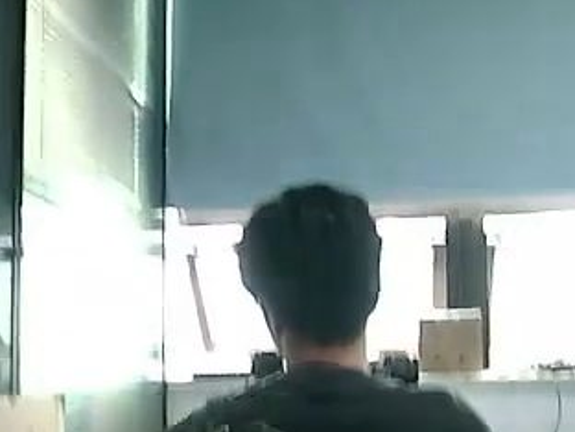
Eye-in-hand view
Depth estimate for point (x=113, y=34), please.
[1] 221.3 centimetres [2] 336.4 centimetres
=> 1
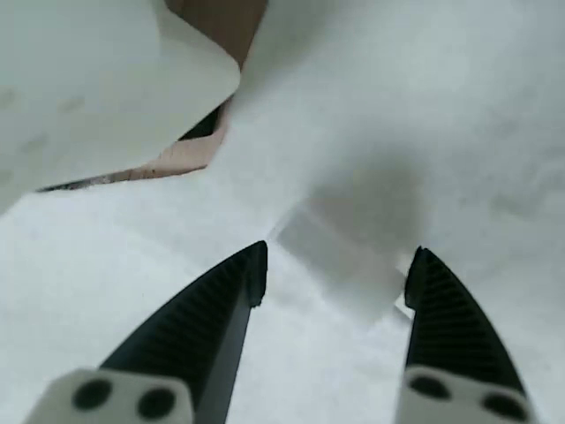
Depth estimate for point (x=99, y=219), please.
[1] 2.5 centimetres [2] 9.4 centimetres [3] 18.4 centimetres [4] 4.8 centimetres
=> 3
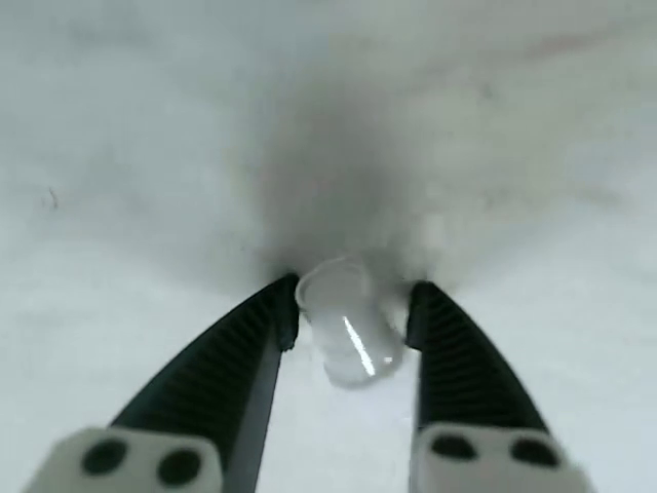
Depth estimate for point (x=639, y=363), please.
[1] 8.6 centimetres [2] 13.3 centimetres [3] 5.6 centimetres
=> 2
